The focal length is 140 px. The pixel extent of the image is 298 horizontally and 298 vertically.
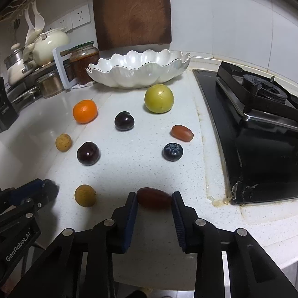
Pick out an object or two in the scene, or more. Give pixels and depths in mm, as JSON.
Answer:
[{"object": "oblong reddish-brown date-like fruit", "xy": [154, 197], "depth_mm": 114}]

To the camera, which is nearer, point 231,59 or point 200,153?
point 200,153

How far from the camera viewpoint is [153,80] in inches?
10.94

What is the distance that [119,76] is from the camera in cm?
25.7

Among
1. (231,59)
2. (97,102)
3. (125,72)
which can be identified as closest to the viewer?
(125,72)

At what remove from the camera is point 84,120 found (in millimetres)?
222

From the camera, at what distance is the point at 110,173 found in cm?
15.4

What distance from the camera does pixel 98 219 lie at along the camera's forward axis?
11.7 centimetres

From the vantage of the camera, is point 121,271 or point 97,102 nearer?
point 121,271

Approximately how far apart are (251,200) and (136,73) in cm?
27.5

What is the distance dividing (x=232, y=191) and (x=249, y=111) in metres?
0.159

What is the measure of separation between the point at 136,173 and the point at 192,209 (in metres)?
0.077

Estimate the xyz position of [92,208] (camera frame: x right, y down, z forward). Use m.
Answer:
(-0.057, 0.058, 0.126)

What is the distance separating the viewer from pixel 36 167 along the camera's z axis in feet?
0.568

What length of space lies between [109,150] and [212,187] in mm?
130

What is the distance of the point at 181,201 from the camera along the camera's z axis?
99 millimetres

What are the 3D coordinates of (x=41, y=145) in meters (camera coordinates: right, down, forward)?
(-0.202, -0.010, 0.211)

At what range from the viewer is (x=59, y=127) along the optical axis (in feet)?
0.795
